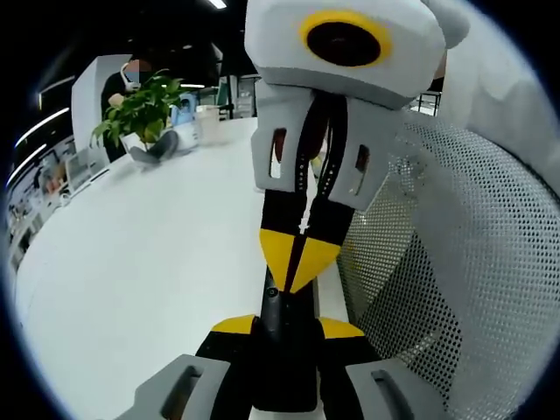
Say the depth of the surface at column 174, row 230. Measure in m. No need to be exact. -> ~0.20 m
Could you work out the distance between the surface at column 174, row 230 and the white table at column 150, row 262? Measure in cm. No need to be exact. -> ~6 cm
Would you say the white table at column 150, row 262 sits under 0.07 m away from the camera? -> no
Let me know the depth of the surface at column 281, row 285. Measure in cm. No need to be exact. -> ~11 cm
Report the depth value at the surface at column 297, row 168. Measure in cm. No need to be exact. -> ~9 cm
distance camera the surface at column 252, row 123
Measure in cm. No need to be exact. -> ~95 cm
